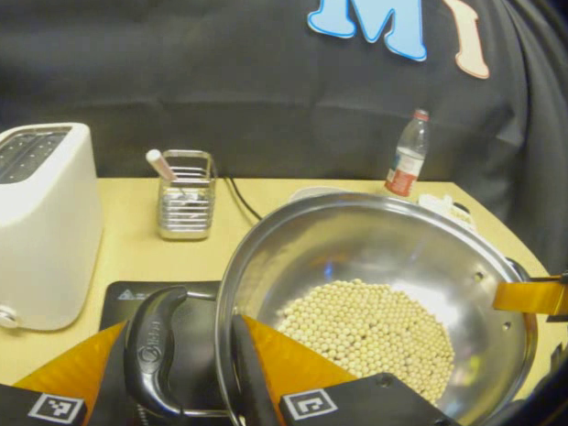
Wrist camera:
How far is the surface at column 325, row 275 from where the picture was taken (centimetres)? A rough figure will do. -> 27 centimetres.
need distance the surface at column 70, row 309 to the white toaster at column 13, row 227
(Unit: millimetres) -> 136 millimetres.
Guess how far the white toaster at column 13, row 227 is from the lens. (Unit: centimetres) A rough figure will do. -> 13 centimetres.
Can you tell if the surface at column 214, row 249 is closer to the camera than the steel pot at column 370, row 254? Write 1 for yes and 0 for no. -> 0
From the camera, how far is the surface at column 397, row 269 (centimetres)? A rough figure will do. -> 30 centimetres.
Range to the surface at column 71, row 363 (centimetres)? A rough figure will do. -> 8 centimetres.
